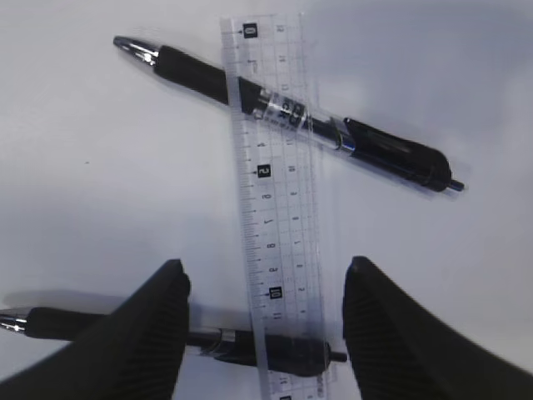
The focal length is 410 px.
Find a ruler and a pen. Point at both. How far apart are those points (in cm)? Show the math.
Ruler: pixel (263, 45), depth ≈ 14.9 cm
Pen: pixel (410, 160), depth ≈ 16.7 cm
Difference in the image plane ≈ 7.2 cm
Depth difference = 16.7 - 14.9 = 1.8 cm
Total distance = √(difference in the image plane² + depth difference²) = √(7.2² + 1.8²) = 7.4 cm
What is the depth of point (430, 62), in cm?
17.0
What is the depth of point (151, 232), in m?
0.169
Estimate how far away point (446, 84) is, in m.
0.173
